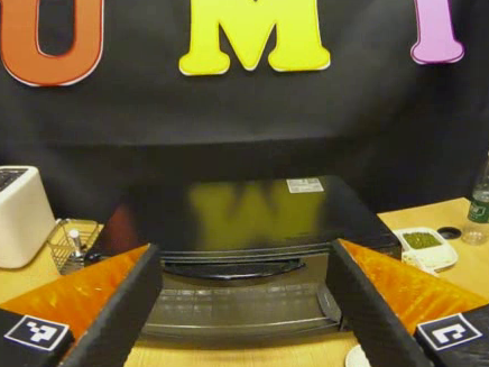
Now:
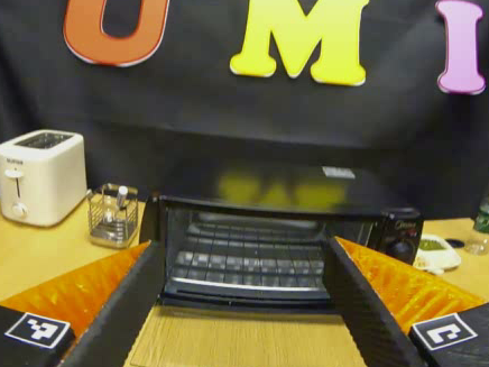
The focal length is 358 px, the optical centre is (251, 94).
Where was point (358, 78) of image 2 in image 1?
[322, 61]
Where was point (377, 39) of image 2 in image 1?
[338, 15]
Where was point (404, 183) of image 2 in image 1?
[386, 170]
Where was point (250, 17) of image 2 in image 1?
[194, 11]
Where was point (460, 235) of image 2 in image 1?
[456, 221]
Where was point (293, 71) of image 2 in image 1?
[249, 63]
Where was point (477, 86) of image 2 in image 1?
[454, 54]
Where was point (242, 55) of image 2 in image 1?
[192, 54]
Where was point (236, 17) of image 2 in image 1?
[178, 13]
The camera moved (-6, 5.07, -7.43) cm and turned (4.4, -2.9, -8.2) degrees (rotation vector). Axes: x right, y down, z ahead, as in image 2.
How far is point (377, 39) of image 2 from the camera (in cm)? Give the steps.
Match in image 1: (338, 15)
Lens distortion: too large to triangulate
Depth by eye ≈ 86.8 cm
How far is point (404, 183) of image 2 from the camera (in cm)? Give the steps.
Match in image 1: (386, 170)
Lens distortion: too large to triangulate
Depth by eye ≈ 86.1 cm
